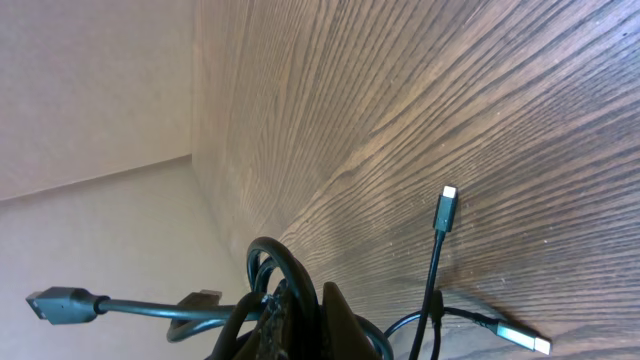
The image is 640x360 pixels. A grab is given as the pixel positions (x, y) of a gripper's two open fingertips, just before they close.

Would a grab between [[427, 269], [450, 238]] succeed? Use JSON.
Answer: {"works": false, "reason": "slips"}

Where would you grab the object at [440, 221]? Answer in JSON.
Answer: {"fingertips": [[427, 242], [454, 255]]}

